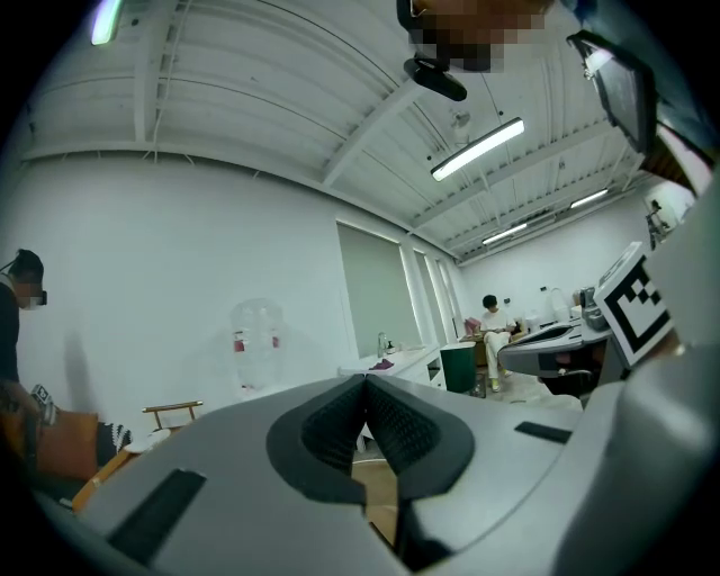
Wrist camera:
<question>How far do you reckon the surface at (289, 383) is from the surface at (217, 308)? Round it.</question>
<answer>The direct distance between the surface at (289, 383) and the surface at (217, 308) works out to 0.7 meters.</answer>
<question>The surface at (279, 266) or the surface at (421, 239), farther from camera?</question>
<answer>Comparing how far the surface at (279, 266) and the surface at (421, 239) are from the camera, the farther is the surface at (421, 239).</answer>
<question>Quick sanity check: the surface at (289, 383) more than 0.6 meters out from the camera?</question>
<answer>yep</answer>
